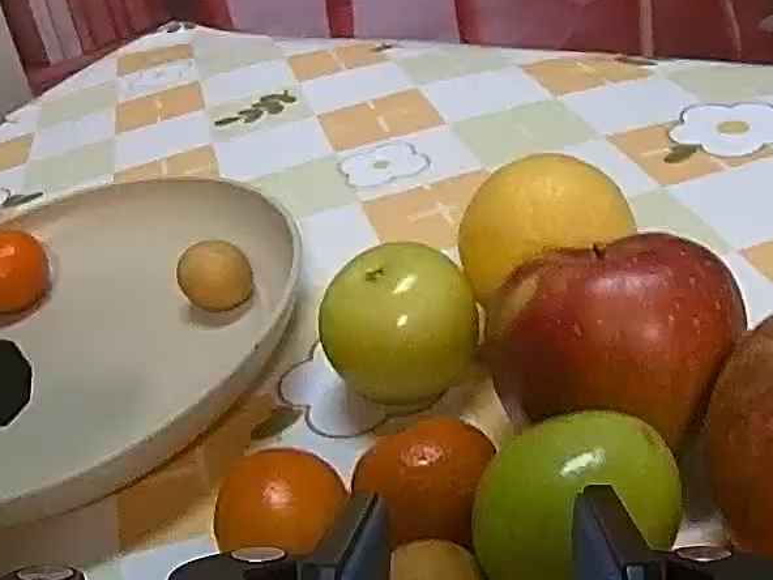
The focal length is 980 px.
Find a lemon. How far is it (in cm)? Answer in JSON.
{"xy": [539, 203], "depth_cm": 28.1}
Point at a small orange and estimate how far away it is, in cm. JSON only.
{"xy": [425, 468], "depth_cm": 22.8}
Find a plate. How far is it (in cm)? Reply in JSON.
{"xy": [133, 374], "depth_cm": 32.1}
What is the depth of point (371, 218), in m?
0.395
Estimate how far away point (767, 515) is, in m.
0.191
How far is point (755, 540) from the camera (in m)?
0.197
